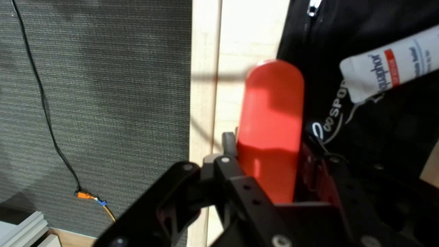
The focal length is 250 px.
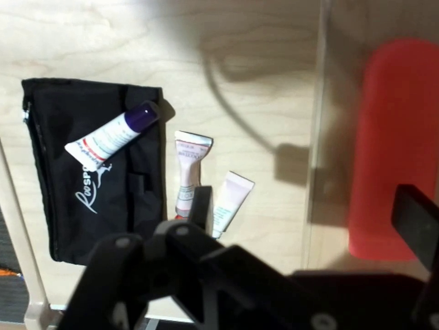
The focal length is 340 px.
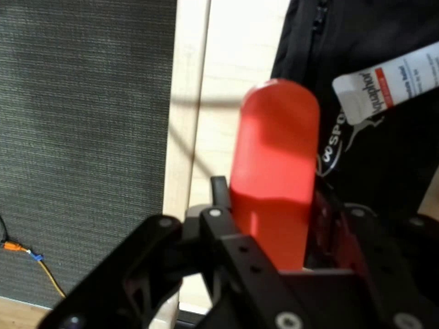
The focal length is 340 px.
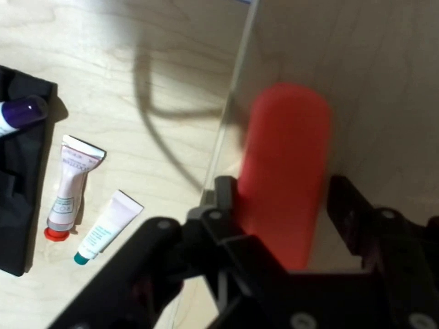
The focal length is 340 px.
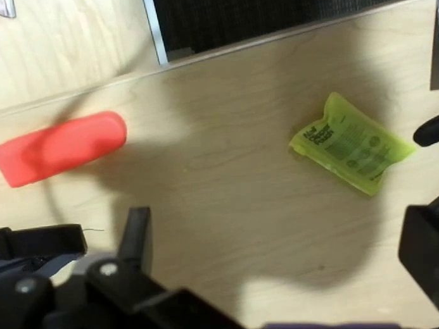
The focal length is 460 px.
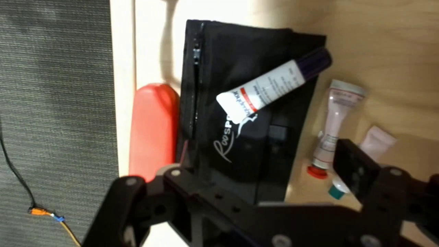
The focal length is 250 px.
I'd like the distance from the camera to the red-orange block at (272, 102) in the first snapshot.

The camera is 14.7 centimeters from the red-orange block at (272, 102) in the first snapshot.

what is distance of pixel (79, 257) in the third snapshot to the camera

Its depth is about 124.4 centimeters.

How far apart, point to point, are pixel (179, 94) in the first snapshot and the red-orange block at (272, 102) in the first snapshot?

My estimate is 84.6 centimeters.

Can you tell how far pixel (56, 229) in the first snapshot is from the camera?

The depth is 147.1 centimeters.

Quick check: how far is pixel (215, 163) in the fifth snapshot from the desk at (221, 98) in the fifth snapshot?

roughly 6.2 centimeters

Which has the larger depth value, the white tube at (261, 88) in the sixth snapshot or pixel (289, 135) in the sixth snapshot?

Farther: pixel (289, 135) in the sixth snapshot

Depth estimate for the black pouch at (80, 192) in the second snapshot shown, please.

It's roughly 29.5 centimeters from the lens.

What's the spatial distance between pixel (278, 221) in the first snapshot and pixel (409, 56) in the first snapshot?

That's roughly 11.0 centimeters.

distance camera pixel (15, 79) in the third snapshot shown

Approximately 100.2 centimeters.

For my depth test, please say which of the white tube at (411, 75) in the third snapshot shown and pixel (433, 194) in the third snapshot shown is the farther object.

Pixel (433, 194) in the third snapshot shown, I'd say.

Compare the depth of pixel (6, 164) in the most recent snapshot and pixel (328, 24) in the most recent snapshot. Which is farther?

Pixel (6, 164) in the most recent snapshot is further.

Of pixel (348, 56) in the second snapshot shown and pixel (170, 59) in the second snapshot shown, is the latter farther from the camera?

Yes.

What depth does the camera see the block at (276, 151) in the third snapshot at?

Roughly 15.0 centimeters.

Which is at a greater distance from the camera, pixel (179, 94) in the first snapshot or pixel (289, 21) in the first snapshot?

Pixel (179, 94) in the first snapshot is further away.

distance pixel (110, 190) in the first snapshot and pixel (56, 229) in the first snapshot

Looks like 56.2 centimeters.

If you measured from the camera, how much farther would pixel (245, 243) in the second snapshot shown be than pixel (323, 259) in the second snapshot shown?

About 9.9 centimeters further away.

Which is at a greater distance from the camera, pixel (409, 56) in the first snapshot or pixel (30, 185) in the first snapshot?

The farther one is pixel (30, 185) in the first snapshot.

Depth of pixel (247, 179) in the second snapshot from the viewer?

Estimated at 28.1 centimeters.

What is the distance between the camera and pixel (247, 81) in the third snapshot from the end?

That's 14.9 centimeters.

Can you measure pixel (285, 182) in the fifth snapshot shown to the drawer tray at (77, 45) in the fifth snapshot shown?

roughly 24.4 centimeters

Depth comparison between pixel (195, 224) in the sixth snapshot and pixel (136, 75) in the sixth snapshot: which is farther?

That's pixel (136, 75) in the sixth snapshot.

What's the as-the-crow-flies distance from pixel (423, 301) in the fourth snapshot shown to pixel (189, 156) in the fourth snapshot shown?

Straight line: 18.7 centimeters.

